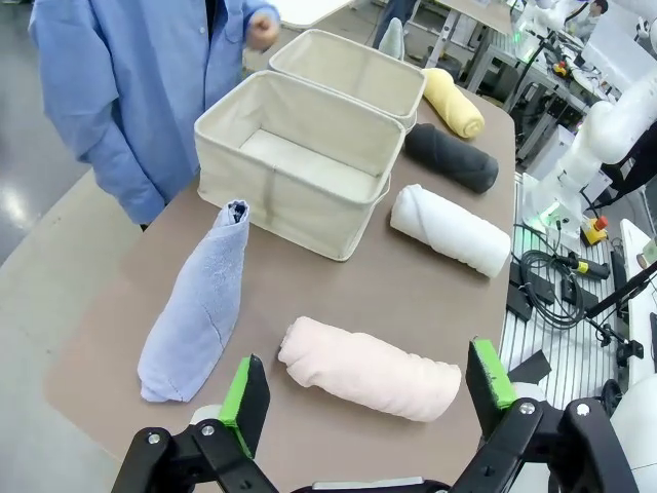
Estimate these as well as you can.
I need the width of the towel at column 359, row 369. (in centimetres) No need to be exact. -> 8 cm.
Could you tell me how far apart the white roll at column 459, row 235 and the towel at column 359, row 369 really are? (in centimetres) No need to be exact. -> 29 cm.
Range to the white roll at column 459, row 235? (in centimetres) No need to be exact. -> 59 cm.
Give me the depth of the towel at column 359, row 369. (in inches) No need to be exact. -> 17 in.
